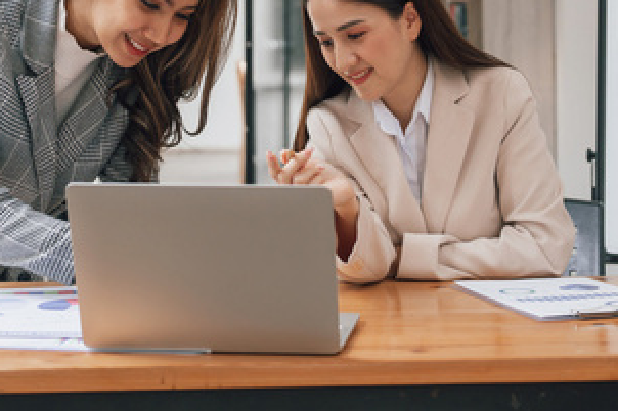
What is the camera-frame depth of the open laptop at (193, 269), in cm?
146.5
